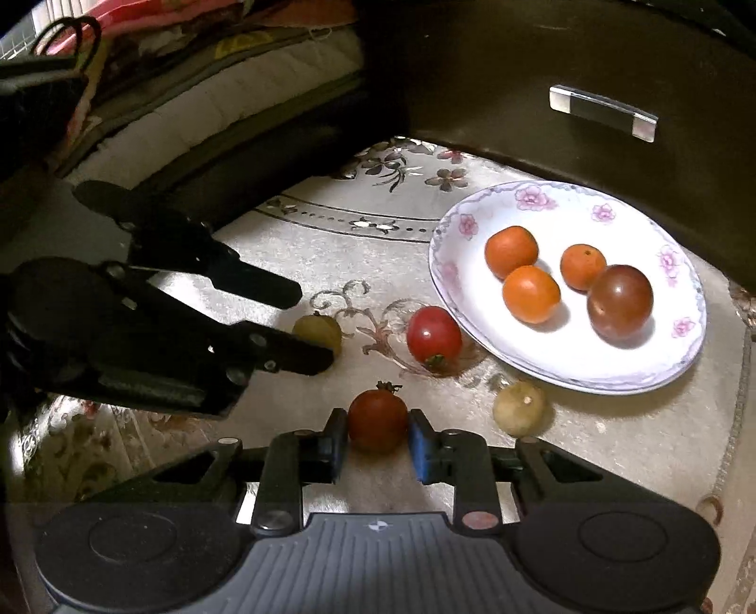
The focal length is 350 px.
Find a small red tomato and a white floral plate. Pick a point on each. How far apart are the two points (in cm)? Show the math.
Small red tomato: at (434, 335), depth ≈ 17.7 cm
White floral plate: at (562, 350), depth ≈ 17.4 cm
Offset across the image ≈ 7.4 cm
Depth offset = 17.7 - 17.4 = 0.3 cm
Distance = √(offset across the image² + depth offset²) = √(7.4² + 0.3²) = 7.4 cm
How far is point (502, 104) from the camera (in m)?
0.261
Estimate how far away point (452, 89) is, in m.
0.285
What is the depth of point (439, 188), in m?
0.302
